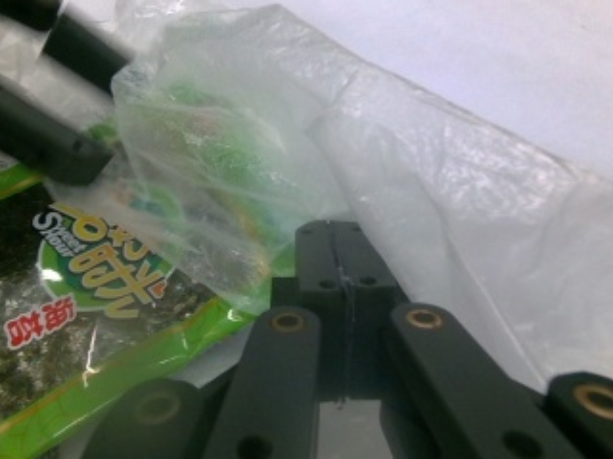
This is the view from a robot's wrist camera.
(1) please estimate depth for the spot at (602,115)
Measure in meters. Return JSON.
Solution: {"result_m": 0.171}
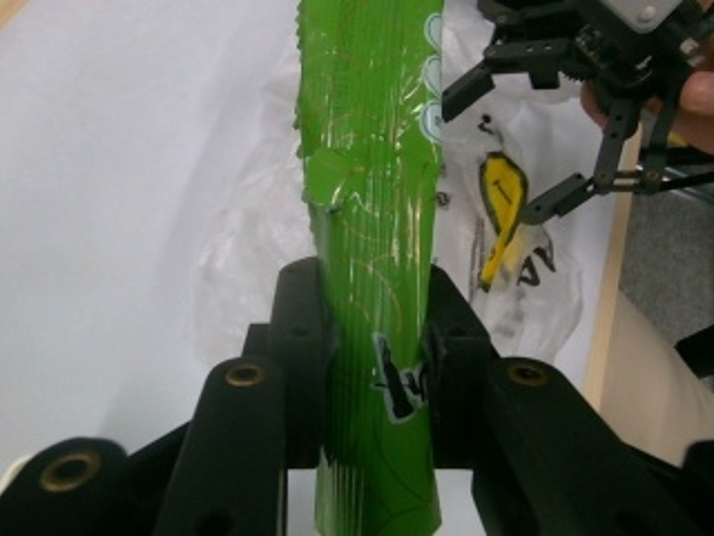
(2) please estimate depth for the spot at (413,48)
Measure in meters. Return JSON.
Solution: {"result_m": 0.092}
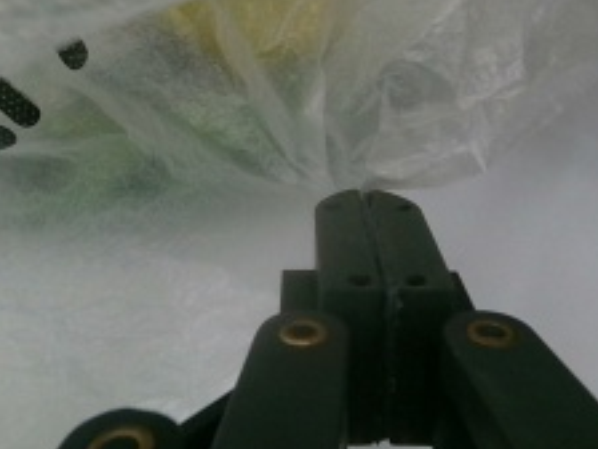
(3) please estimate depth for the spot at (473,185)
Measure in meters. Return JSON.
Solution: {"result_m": 0.208}
